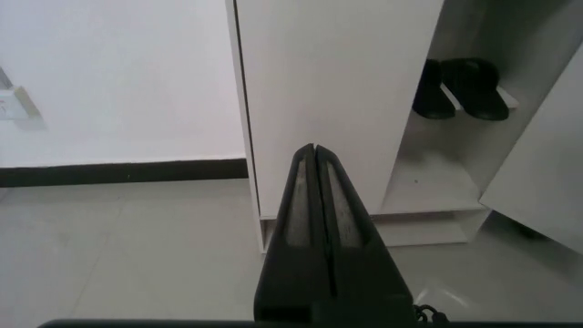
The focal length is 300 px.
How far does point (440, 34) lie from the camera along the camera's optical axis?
0.729 metres

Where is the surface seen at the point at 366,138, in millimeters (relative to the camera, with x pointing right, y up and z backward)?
(140, 52, -546)

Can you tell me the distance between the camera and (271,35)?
0.415m

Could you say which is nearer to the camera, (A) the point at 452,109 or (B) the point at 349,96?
(B) the point at 349,96

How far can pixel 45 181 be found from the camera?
38.27 inches

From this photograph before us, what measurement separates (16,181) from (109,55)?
599 millimetres

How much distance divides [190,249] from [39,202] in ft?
1.783

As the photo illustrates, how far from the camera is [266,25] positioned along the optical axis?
15.94 inches

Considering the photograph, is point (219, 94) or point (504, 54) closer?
point (504, 54)

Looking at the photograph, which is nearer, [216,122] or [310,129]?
[310,129]

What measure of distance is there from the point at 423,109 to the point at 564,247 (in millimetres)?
658

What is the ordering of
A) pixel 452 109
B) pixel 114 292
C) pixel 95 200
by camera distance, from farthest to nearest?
pixel 95 200
pixel 114 292
pixel 452 109

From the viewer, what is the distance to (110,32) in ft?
2.289

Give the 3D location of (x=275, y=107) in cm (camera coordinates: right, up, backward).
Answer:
(-2.4, 9.7, -49.2)

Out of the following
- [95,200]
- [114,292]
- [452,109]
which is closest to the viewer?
[452,109]

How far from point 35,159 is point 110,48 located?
19.35 inches

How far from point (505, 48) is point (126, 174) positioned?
1.090 m

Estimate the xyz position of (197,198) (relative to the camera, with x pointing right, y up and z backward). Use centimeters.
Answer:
(-29.2, -9.7, -94.4)

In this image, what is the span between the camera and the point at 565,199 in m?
0.592

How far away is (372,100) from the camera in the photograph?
1.615 ft

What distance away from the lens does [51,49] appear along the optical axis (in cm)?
71.7

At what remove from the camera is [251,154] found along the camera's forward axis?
55.2cm

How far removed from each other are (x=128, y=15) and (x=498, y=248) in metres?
1.113
